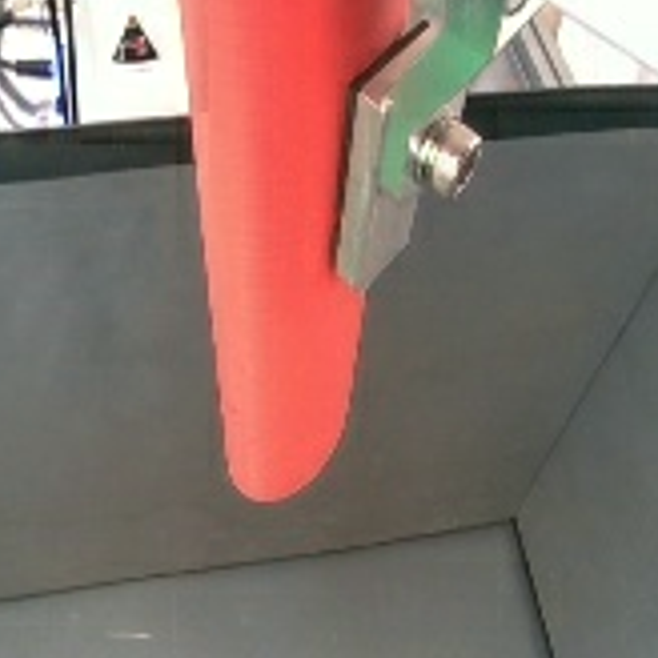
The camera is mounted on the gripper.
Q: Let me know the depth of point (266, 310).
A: 15.0 cm
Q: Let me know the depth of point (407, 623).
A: 44.3 cm
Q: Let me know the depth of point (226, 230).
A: 13.6 cm
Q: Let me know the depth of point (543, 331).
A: 45.2 cm
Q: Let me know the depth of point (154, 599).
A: 42.4 cm
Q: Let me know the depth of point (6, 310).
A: 36.6 cm
